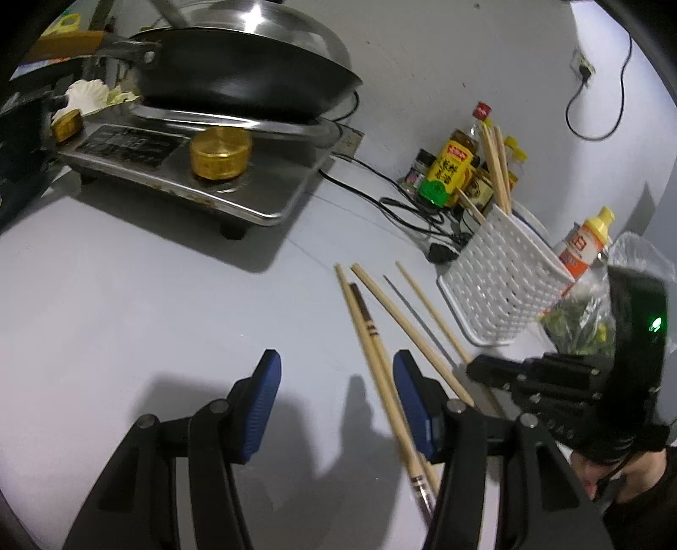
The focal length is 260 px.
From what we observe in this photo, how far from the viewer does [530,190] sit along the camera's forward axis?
0.521m

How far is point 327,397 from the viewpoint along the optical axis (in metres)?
0.149

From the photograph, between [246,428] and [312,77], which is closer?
[246,428]

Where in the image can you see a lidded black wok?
(237, 72)

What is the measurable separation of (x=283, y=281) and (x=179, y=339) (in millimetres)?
94

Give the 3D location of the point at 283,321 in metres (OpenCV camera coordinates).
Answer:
(-0.036, 0.023, 0.177)

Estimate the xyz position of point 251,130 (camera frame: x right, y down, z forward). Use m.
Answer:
(-0.079, -0.150, 0.204)

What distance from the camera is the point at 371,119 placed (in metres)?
0.491

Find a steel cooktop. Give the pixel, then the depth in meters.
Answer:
(178,169), 0.141 meters

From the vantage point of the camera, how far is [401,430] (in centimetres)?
14.6

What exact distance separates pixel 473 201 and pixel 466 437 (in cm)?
57.5

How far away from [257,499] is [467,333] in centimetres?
23.4

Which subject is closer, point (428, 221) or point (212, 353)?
point (212, 353)

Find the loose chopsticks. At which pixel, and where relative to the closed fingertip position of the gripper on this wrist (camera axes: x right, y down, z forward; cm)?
(374, 338), offset (3.0, 0.3, 6.3)

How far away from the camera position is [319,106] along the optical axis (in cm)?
24.7

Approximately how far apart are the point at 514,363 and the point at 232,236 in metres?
0.259

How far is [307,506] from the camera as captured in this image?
9.7cm

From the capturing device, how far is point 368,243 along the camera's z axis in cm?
29.9

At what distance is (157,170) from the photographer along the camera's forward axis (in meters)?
0.136

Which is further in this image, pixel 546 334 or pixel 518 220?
pixel 546 334
